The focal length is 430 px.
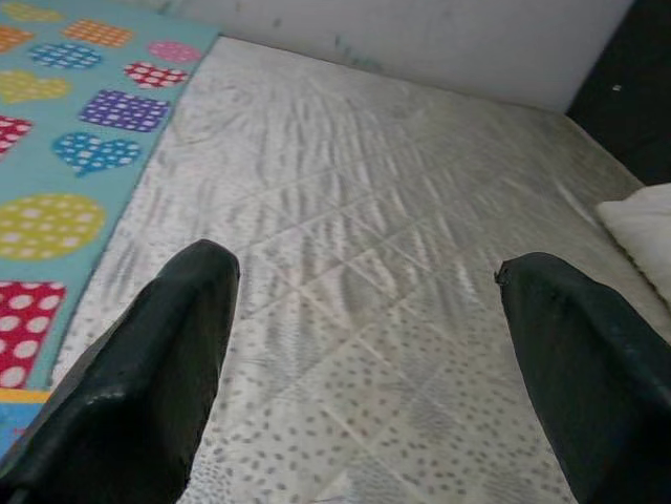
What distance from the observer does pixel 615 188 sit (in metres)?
1.138

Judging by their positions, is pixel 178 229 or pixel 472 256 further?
pixel 472 256

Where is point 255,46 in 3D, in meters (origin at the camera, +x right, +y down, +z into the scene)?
(-0.240, -0.597, 1.261)

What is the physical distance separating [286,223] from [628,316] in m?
0.615

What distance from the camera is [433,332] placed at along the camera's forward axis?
1.881 ft

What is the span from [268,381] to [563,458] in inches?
16.24

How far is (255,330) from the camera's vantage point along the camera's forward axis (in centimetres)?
50.5

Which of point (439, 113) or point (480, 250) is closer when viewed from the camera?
point (480, 250)

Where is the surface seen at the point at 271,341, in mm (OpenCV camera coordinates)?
(-76, 108, 499)

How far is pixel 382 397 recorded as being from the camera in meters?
0.480

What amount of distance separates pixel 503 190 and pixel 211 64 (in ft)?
2.544

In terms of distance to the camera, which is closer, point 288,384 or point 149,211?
point 288,384

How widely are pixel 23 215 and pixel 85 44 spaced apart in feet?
1.983

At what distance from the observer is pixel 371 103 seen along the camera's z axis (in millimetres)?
1151

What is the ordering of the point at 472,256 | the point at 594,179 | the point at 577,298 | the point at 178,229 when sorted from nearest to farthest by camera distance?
the point at 577,298 → the point at 178,229 → the point at 472,256 → the point at 594,179

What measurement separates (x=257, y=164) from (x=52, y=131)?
33.5 centimetres

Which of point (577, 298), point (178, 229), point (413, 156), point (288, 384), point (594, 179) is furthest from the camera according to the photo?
point (594, 179)

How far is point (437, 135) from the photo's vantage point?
1.091 metres

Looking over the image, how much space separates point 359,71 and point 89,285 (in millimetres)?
1080

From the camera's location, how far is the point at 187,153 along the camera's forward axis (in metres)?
0.750

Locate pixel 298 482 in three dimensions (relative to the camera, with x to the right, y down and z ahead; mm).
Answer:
(-35, 214, 393)

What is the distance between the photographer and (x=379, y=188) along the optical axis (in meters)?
0.817

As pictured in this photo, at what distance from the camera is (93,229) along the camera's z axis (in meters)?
0.564
